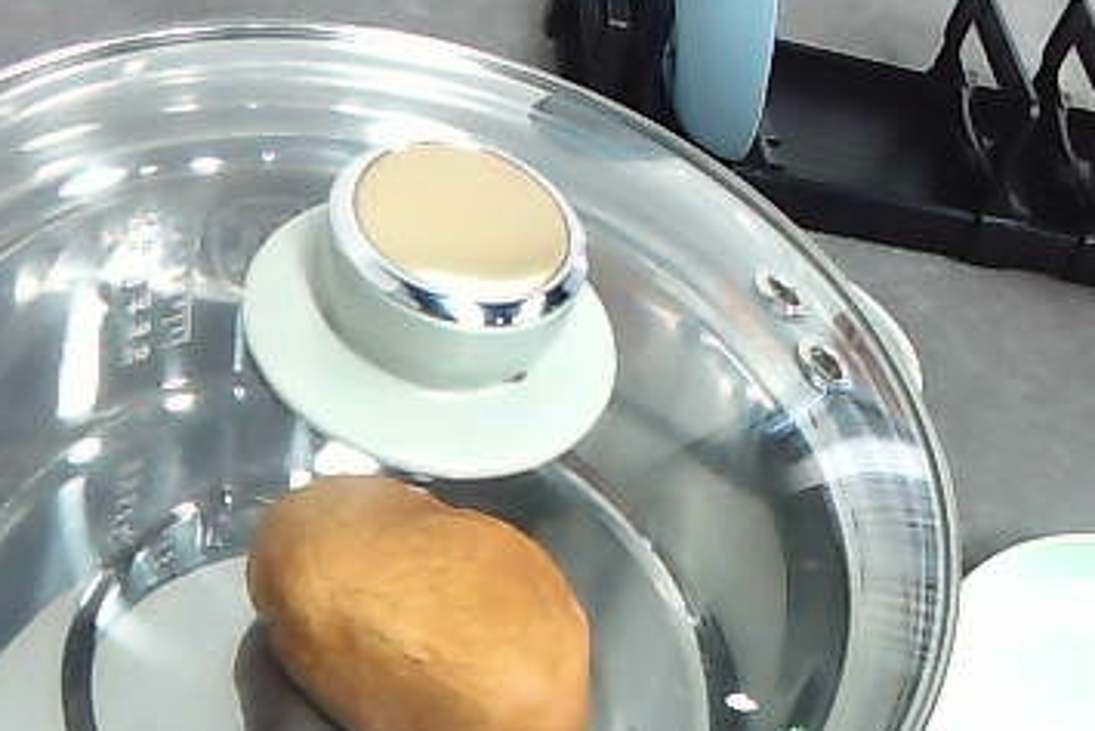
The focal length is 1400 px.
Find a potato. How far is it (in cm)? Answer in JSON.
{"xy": [424, 621], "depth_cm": 31.2}
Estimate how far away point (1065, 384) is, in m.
0.617
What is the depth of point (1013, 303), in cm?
64.1
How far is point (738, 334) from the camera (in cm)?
36.2
